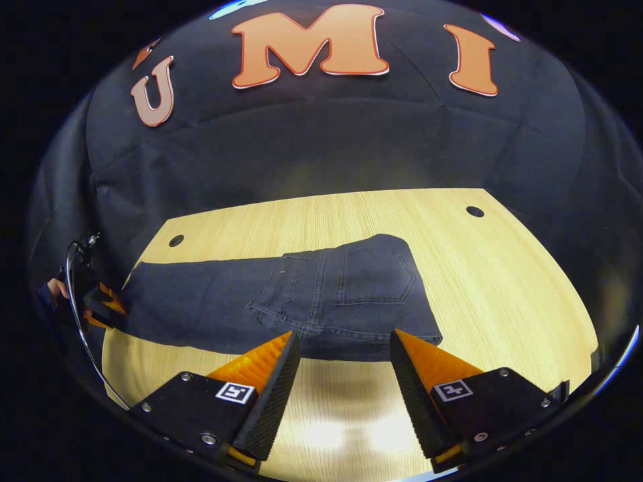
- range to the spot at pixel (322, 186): 31.7 centimeters.
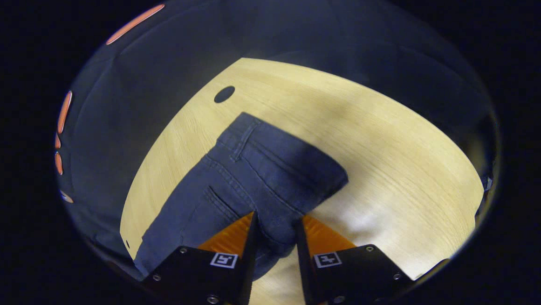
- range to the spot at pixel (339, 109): 16.7 centimeters.
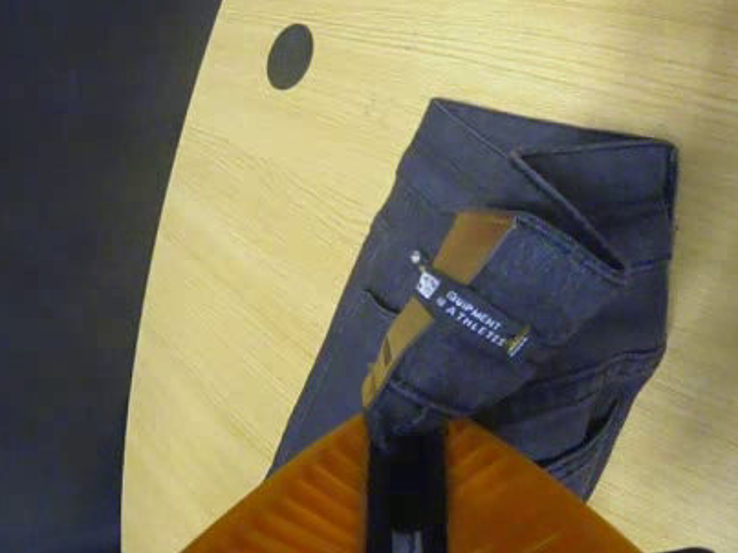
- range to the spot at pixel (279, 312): 40.4 centimeters.
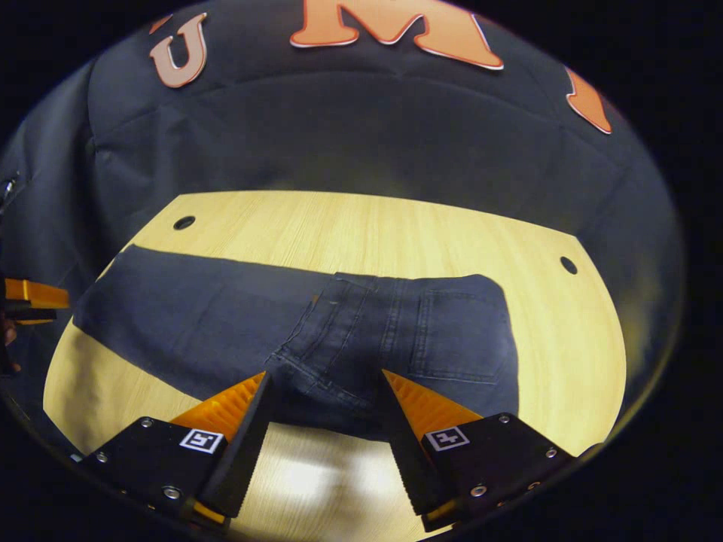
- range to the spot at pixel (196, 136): 31.9 centimeters.
